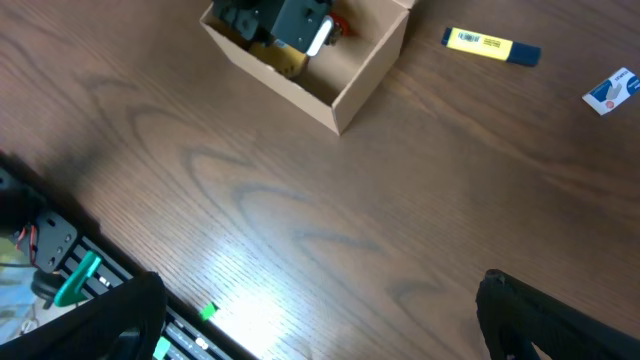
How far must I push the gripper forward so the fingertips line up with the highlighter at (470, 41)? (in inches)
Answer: 14.7 in more.
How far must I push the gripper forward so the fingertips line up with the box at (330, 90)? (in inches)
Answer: 14.8 in more.
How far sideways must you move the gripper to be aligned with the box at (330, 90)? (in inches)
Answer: Best guess: 0.6 in right.
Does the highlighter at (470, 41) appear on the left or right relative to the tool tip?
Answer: For the highlighter at (470, 41), it's right.
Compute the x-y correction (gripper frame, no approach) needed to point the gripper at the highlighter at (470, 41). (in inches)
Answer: It's 7.6 in right and 2.4 in up.
